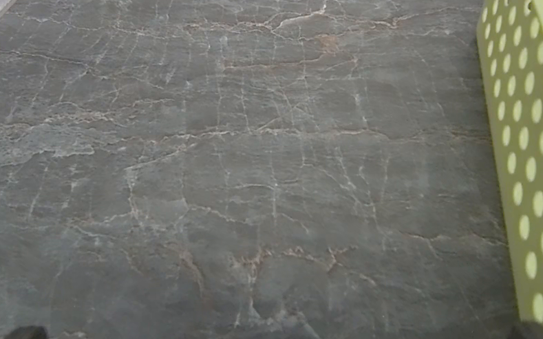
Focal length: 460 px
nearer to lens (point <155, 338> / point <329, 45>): Point <155, 338>
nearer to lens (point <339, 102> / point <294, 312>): Point <294, 312>
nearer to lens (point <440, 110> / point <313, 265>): Point <313, 265>
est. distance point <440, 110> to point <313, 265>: 4 inches
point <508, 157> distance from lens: 8 inches
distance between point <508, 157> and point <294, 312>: 4 inches
